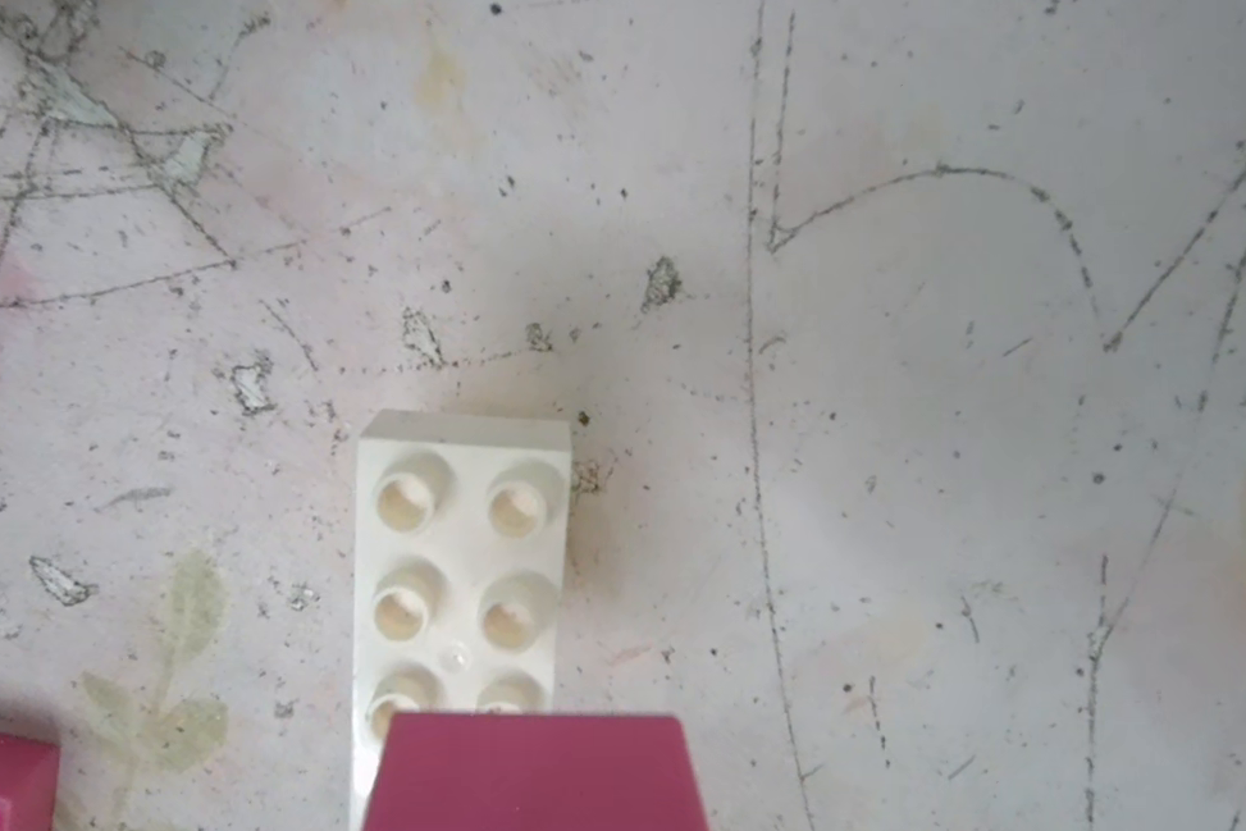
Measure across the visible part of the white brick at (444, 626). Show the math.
Physical size ~ 3.0 cm
Edge pixels: (352, 624), (556, 630)
Size in the image = sqrt((556 - 352)**2 + (630 - 624)**2) = 204 px
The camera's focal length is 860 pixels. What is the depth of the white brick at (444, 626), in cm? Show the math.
Distance from the camera = focal length * physical size / size in the image = 860 * 3.0 / 204 = 12.6 cm
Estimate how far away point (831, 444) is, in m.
0.182
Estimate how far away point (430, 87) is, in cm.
17.1
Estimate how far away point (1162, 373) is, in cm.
17.7
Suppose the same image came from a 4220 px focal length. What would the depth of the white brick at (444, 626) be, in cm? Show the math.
Distance from the camera = focal length * physical size / size in the image = 4220 * 3.0 / 204 = 62.1 cm
